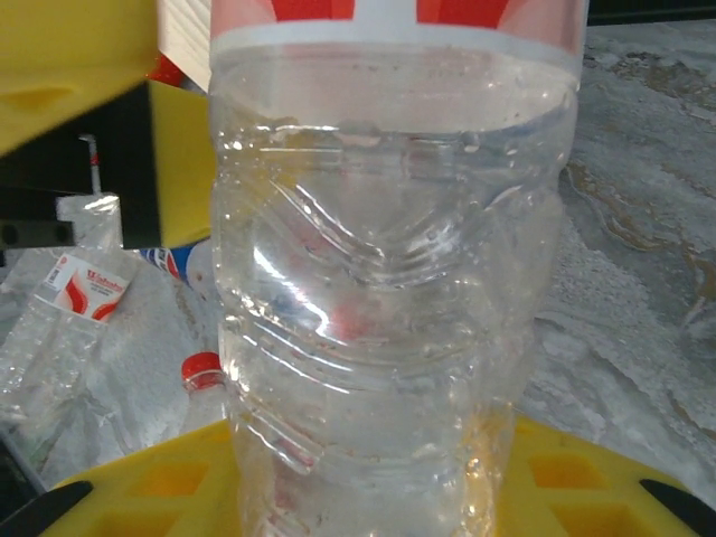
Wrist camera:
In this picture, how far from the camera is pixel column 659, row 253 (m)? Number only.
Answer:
0.257
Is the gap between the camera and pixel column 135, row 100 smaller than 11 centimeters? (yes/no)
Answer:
No
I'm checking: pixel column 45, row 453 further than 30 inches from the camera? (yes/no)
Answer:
No
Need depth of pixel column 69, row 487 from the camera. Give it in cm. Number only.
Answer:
6.2
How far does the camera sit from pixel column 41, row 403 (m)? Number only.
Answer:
0.440
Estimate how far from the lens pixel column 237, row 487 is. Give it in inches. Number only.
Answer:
2.6
